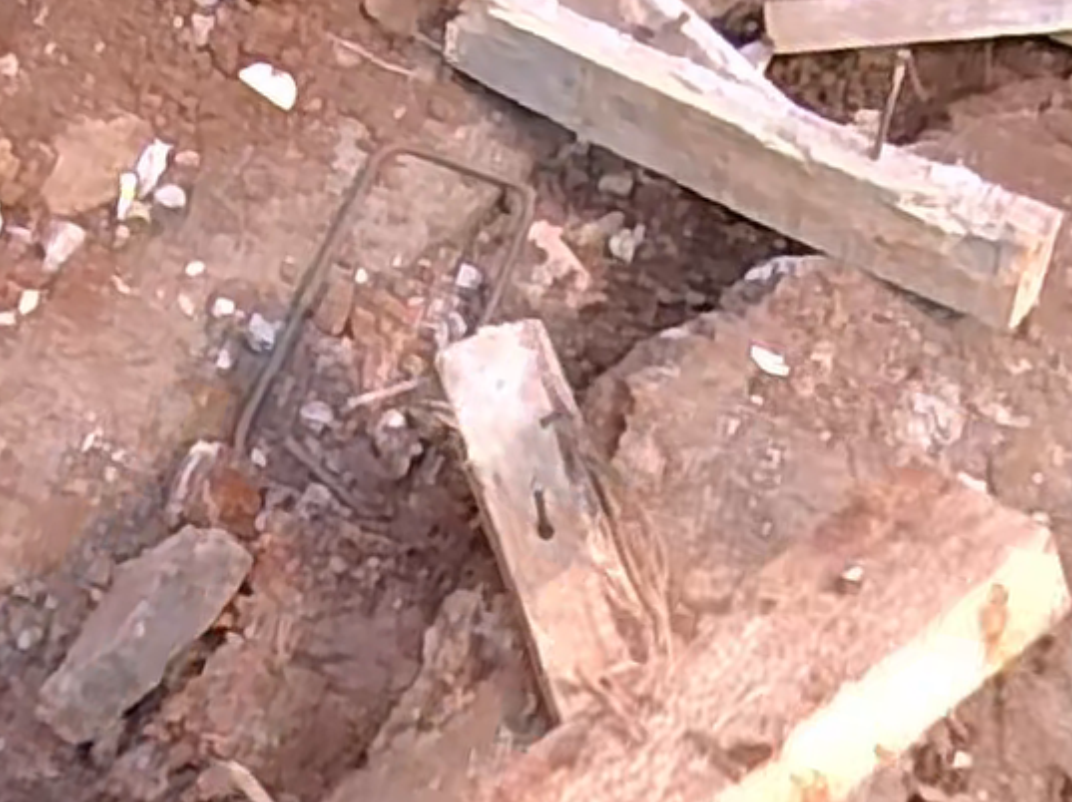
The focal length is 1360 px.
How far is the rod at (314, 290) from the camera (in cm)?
83.0
